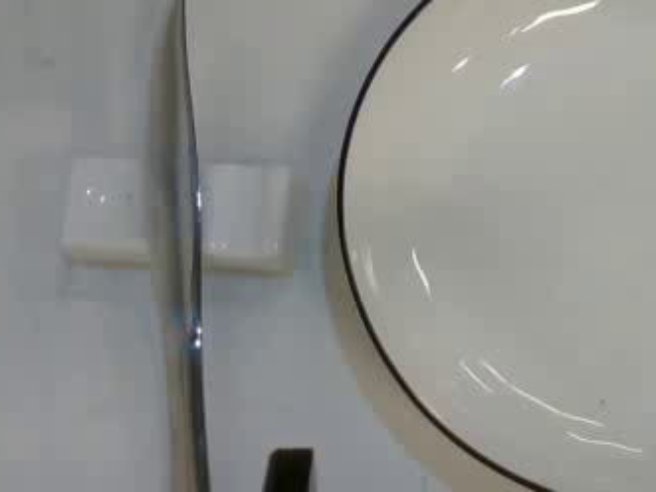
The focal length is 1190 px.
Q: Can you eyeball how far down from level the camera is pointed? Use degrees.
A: 72°
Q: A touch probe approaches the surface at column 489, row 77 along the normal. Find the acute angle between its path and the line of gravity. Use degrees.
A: 26°
